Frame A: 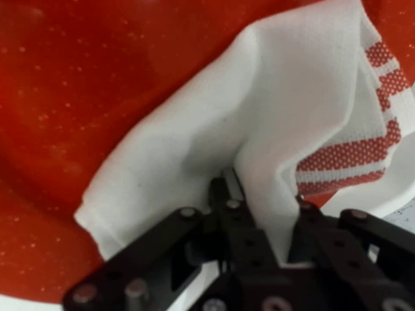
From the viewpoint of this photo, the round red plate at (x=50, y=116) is 12.5 cm away.
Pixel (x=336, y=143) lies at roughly 15.6 cm from the camera.
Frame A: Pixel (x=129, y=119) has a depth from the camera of 14.0 cm.
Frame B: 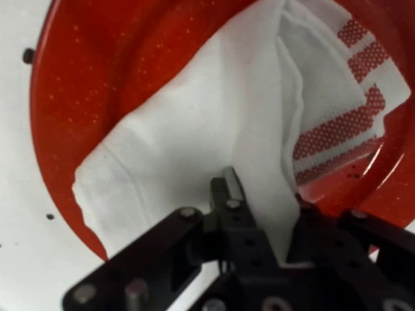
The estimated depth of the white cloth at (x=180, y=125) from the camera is 15.3 cm.
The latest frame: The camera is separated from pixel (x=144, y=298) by 8.3 cm.
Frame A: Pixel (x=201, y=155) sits 15.1 cm from the camera.
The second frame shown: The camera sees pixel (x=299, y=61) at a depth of 15.2 cm.
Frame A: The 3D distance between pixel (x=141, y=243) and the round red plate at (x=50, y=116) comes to 6.6 cm.
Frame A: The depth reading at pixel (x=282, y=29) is 14.1 cm.
